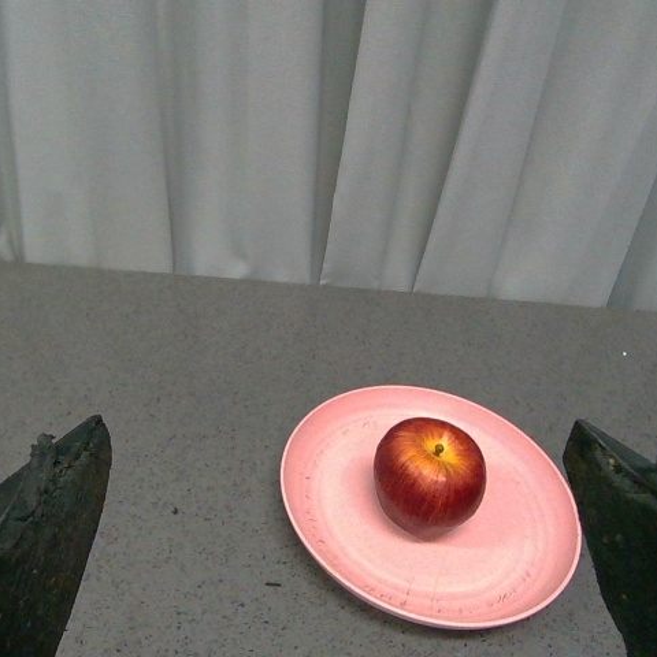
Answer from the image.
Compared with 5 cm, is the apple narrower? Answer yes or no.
No.
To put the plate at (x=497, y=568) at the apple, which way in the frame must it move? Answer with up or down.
Up.
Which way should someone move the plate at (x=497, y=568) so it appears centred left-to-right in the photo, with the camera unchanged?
Left.
